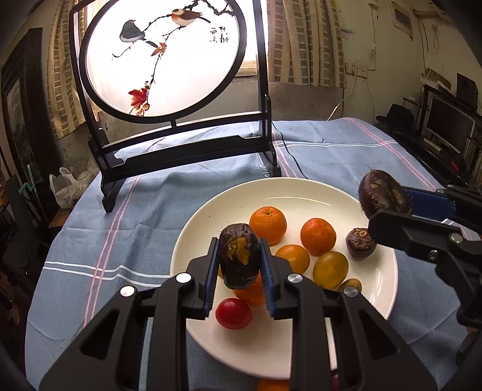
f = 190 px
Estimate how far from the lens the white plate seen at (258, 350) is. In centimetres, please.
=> 12.3 cm
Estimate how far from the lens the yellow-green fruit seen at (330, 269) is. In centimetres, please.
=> 14.9 cm
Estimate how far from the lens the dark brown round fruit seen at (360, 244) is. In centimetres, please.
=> 17.2 cm
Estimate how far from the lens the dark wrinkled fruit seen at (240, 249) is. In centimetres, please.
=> 9.6 cm
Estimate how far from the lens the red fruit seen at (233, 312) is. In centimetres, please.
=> 13.5 cm
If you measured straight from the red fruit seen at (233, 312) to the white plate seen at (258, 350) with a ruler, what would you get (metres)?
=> 0.047 m
